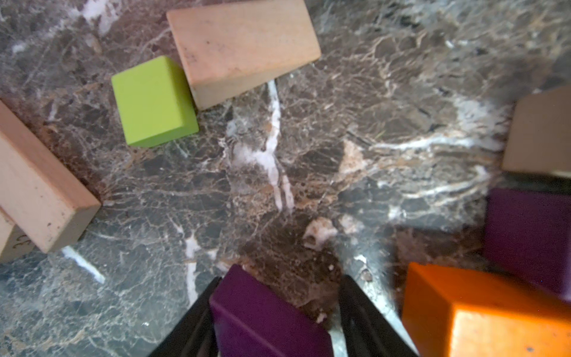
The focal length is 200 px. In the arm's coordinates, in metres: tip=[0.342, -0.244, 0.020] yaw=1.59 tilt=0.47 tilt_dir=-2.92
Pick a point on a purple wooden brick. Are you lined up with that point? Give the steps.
Purple wooden brick: at (518, 249)
Going straight down, the gripper lands at: (281, 280)
Offset right in the picture: about 0.088 m
Offset up in the picture: about 0.023 m
Picture right, in the arm's axes = (cos(yaw), sin(yaw)) = (cos(1.59), sin(1.59)) = (-0.019, 1.000)
Picture up, in the arm's axes = (-sin(yaw), cos(yaw)) = (-1.000, -0.019)
Move = offset right * picture right + offset up * picture up = 0.088 * (-0.019, 1.000) + 0.023 * (-1.000, -0.019) = (-0.025, 0.088) m
New position = tip + move = (0.342, -0.244) + (-0.025, 0.088) = (0.317, -0.156) m
Distance to move = sqrt((-0.025)^2 + 0.088^2) = 0.091 m
Lined up (within 0.02 m)? 0.091 >= 0.02, so no
